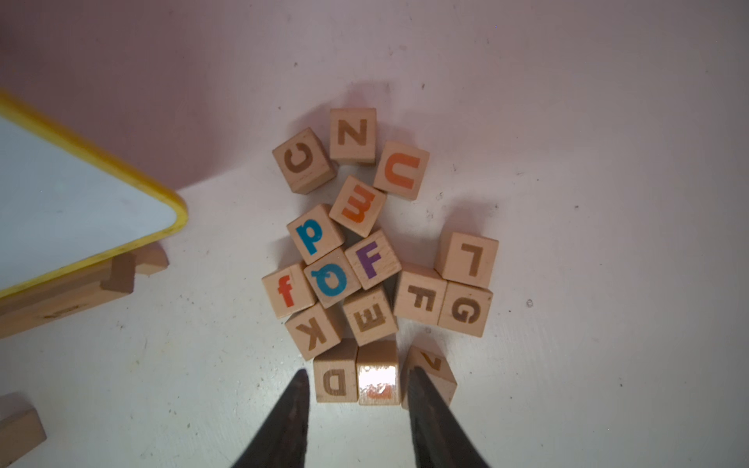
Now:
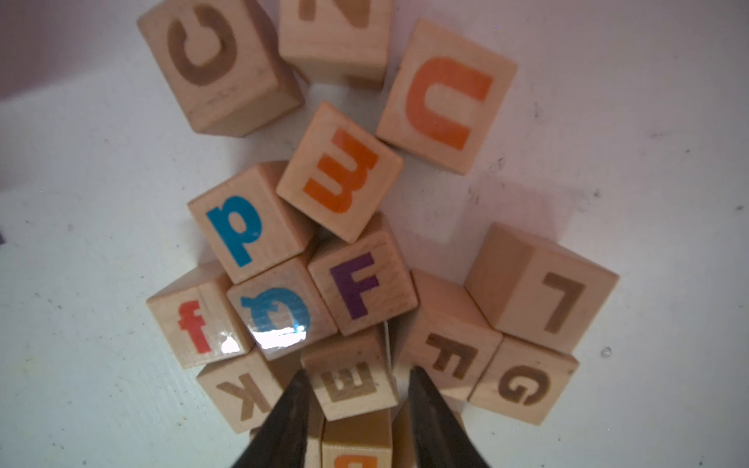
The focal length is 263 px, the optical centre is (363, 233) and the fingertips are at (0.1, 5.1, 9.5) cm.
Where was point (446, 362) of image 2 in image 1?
[421, 301]
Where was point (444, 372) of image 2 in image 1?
[421, 308]
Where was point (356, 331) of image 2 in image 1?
[371, 287]
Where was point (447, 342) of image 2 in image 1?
[419, 289]
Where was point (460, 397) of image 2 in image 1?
[432, 322]
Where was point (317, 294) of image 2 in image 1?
[349, 266]
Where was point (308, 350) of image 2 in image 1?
[346, 301]
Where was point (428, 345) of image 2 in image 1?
[409, 293]
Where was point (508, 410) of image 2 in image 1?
[461, 328]
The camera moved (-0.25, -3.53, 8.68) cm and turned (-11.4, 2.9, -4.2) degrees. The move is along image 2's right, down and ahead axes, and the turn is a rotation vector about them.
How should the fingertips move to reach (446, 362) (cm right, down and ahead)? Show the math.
Same point in image 1: (421, 301)
Lens distortion: small
With the camera's turn undone = (421, 301) rotated by (11.4, -2.9, 4.2) degrees = (403, 250)
Shift in y = 250 - 362 = -112 px
Pixels from centre = 250 - 233 = 17 px
Depth = (focal length × move down - pixels from centre × move ahead) / shift = (263 × (-3.53) - 17 × 8.68) / (-112) = (-928.39 - 147.56) / (-112) = -1075.95 / (-112) = 9.6 cm
Right of the camera ≈ 3.0 cm
Down from the camera ≈ 4.4 cm
From the fingertips = (right, down, depth) - fingertips = (3.0, 4.4, 9.6) - (0.1, 5.1, 9.5) = (2.9, -0.7, 0.1) cm
Between the fingers? maybe
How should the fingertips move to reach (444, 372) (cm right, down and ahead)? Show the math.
Same point in image 1: (421, 308)
Lens distortion: small
With the camera's turn undone = (421, 308) rotated by (11.4, -2.9, 4.2) degrees = (402, 257)
Shift in y = 257 - 372 = -115 px
Pixels from centre = 257 - 233 = 24 px
Depth = (focal length × move down - pixels from centre × move ahead) / shift = (263 × (-3.53) - 24 × 8.68) / (-115) = (-928.39 - 208.32) / (-115) = -1136.71 / (-115) = 9.9 cm
Right of the camera ≈ 3.1 cm
Down from the camera ≈ 4.9 cm
From the fingertips = (right, down, depth) - fingertips = (3.1, 4.9, 9.9) - (0.1, 5.1, 9.5) = (3.0, -0.2, 0.4) cm
Between the fingers? maybe
